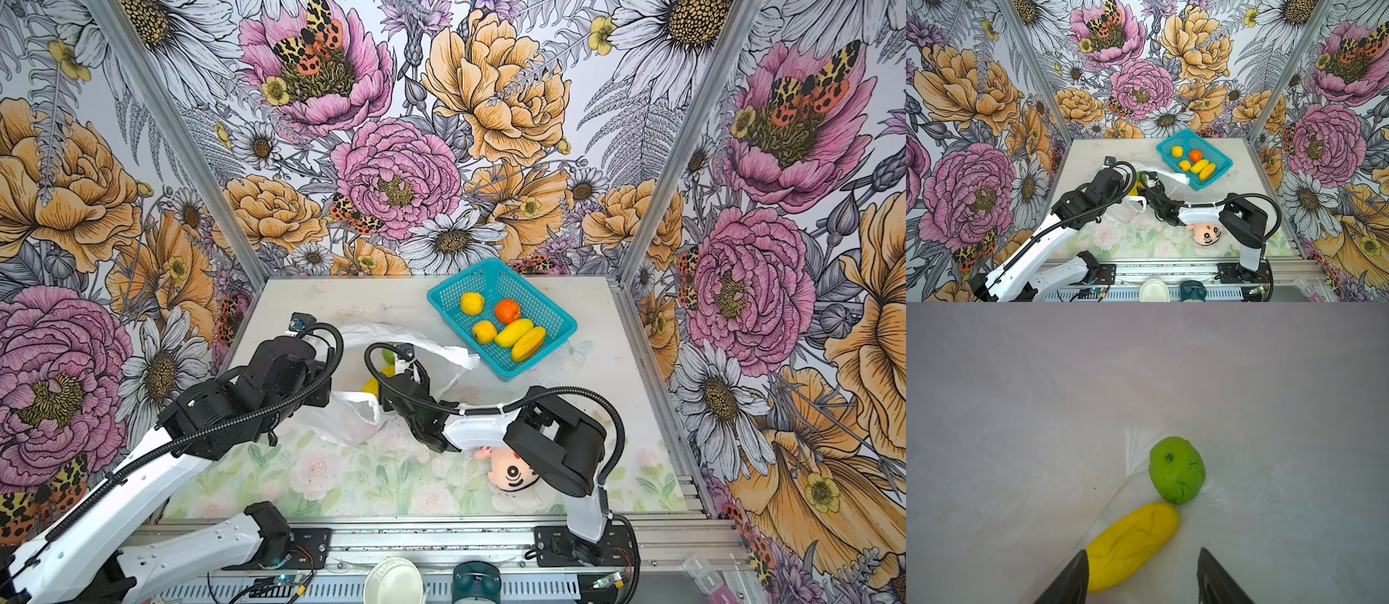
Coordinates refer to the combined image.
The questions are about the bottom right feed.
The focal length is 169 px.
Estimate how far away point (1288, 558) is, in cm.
16.4
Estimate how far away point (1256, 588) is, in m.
0.158
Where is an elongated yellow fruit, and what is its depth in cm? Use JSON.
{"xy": [1131, 545], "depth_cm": 17.0}
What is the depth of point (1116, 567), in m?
0.162
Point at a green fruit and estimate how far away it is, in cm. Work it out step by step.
Position in the image: (1176, 470)
Opposite edges: (1152, 482), (1201, 457)
Apparent span = √((1201 - 1152)² + (482 - 457)²) = 55 px
Actual span ≈ 6.0 cm
Distance from the camera = focal length × actual span / apparent span = 169 × 6.0 / 55 = 18.4 cm
